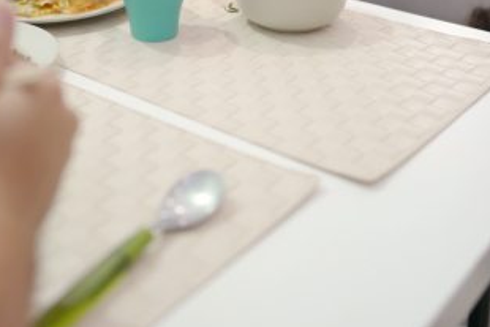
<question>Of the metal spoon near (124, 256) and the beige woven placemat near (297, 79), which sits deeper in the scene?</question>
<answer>The beige woven placemat.</answer>
